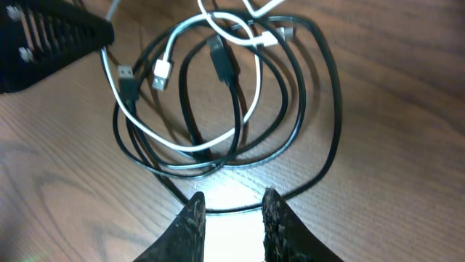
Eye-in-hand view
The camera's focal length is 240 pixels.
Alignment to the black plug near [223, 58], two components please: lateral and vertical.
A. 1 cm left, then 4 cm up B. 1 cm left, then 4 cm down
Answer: A.
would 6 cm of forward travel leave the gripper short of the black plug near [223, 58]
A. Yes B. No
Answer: A.
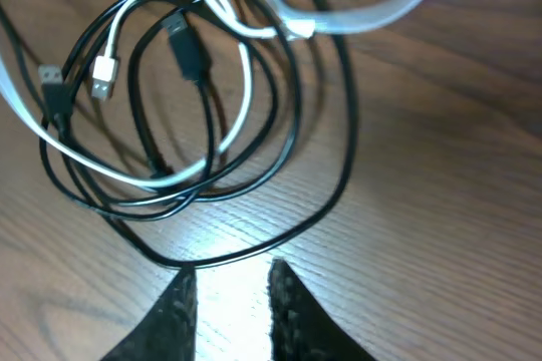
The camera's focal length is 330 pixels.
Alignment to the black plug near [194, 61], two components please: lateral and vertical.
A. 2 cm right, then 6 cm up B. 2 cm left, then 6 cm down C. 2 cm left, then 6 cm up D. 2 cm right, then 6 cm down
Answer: C.
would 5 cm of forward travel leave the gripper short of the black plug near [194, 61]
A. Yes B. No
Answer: A.
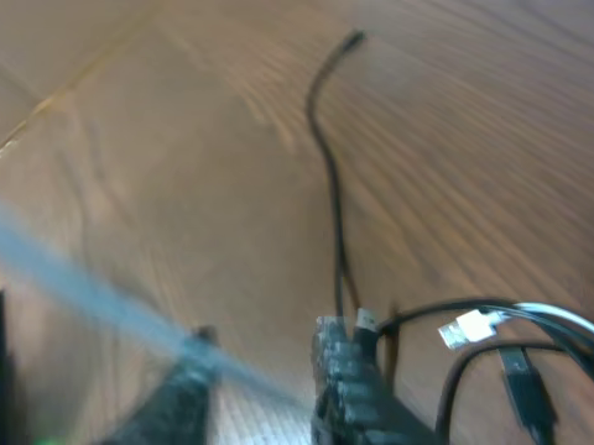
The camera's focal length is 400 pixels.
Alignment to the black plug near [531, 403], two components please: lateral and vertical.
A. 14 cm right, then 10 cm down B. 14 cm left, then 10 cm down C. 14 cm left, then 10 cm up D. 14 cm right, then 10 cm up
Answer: A.
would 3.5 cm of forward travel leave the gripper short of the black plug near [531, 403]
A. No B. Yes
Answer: B.
